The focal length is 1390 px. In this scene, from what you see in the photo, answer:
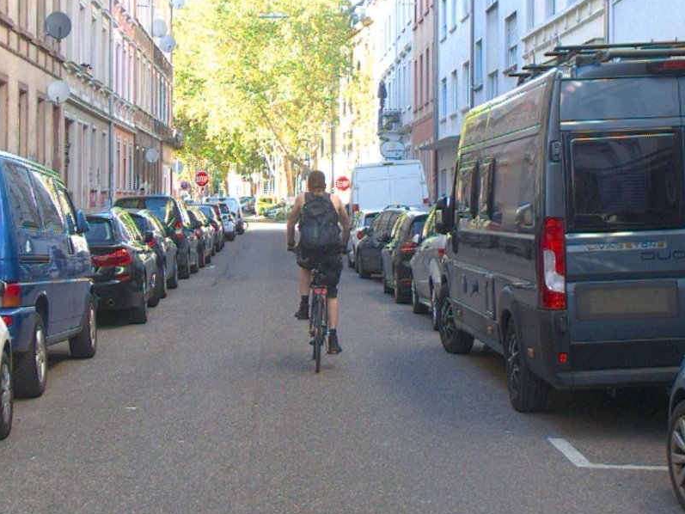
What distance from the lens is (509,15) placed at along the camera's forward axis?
115 feet

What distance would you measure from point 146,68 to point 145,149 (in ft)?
11.8

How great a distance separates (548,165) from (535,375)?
1676 mm

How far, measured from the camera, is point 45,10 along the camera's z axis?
118 feet

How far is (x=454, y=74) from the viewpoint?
4630 cm

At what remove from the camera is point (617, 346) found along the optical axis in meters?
9.40

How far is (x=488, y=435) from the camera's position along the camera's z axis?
9.51m

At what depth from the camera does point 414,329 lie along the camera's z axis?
16984 millimetres

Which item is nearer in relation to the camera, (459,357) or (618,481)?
(618,481)

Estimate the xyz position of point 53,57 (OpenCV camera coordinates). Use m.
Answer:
(-7.76, -5.13, 36.97)

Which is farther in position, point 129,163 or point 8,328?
point 129,163

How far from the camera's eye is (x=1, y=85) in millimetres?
30266

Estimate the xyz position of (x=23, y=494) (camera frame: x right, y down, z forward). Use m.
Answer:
(-1.72, 1.22, 7.47)

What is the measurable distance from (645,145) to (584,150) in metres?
0.41

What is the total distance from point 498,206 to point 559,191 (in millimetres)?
2110

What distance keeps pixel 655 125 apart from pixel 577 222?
826mm

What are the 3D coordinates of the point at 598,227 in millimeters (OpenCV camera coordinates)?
(1729, -193, 9429)

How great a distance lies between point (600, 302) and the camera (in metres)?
9.18

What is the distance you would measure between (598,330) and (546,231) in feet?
2.39

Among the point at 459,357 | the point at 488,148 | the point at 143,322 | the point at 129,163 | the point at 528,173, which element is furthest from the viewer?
the point at 129,163

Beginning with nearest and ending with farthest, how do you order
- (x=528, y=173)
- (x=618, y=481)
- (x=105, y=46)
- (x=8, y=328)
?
(x=618, y=481) < (x=8, y=328) < (x=528, y=173) < (x=105, y=46)

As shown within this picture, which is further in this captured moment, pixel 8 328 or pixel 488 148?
pixel 488 148

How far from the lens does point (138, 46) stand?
196ft
